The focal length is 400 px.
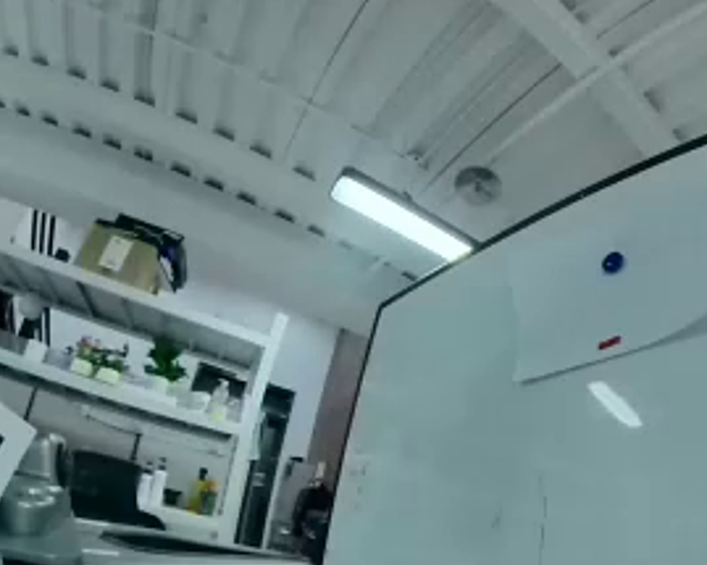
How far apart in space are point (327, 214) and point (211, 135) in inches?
32.34

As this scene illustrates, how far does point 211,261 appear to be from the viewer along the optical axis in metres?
3.97

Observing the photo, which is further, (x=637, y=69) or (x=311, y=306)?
(x=311, y=306)

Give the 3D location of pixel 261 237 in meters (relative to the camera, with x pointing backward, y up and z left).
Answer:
(-2.893, 0.303, 0.609)

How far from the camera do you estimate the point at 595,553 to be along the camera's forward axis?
10.55 inches

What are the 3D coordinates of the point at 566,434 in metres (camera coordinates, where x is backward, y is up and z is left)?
(-0.376, -0.162, -0.232)

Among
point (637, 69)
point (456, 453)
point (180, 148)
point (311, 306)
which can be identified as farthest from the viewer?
point (311, 306)

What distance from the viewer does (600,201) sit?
527 mm

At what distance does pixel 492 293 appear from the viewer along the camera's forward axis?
647mm

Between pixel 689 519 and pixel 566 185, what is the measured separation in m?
2.00

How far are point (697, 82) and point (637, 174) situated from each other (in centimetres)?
135.5

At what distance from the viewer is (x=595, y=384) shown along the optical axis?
377mm

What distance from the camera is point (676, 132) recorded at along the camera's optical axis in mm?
1429

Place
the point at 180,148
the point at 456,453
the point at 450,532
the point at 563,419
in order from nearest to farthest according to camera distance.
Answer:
the point at 563,419, the point at 450,532, the point at 456,453, the point at 180,148

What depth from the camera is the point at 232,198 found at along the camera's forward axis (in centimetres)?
286.2

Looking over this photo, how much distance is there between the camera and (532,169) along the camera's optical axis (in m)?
1.93

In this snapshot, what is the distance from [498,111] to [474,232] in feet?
2.70

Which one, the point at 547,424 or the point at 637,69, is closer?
the point at 547,424

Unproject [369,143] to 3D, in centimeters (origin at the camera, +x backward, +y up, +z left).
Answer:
(-217.6, 71.3, -5.8)

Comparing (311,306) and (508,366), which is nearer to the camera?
(508,366)

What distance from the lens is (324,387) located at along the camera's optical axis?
206.55 inches

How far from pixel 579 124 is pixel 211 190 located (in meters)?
2.20

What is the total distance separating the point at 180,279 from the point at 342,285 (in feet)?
3.57
